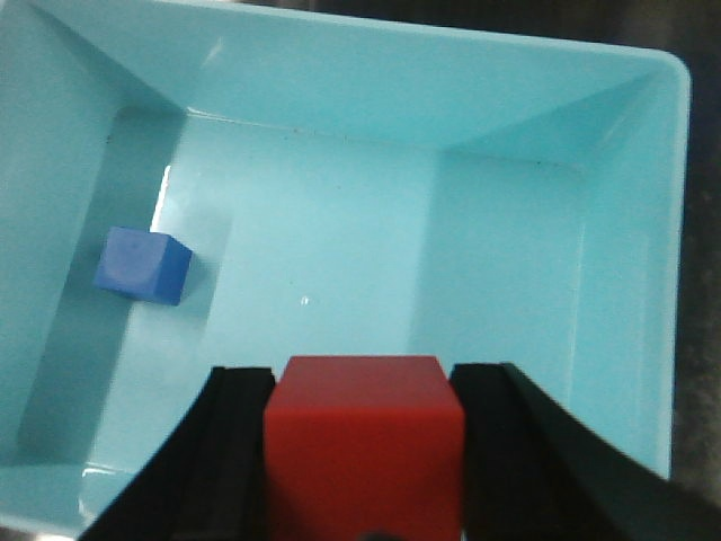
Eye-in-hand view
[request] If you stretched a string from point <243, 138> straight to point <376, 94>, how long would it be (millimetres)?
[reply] ~103 millimetres
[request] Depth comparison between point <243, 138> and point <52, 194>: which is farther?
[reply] Point <243, 138> sits farther back.
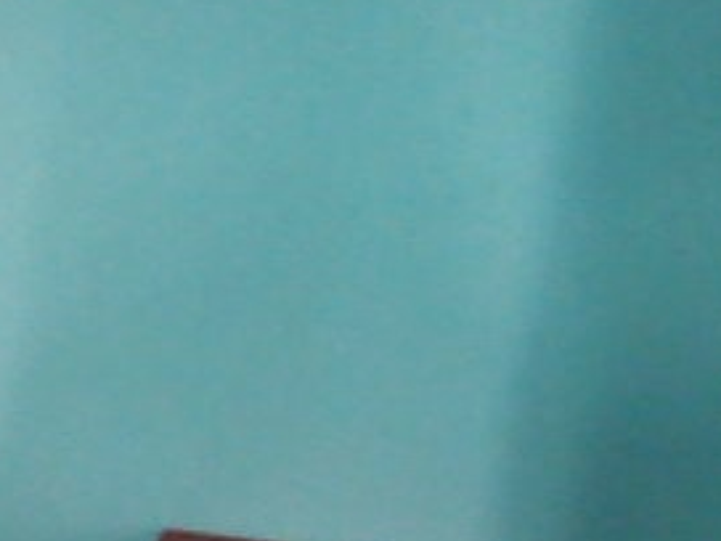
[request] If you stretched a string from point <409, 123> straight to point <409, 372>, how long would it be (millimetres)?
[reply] ~23 millimetres
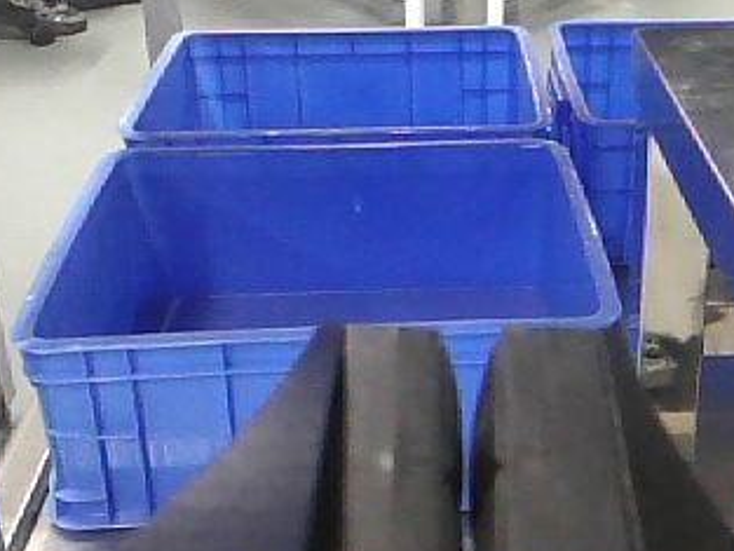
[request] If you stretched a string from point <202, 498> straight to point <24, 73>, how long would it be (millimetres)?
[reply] ~2687 millimetres
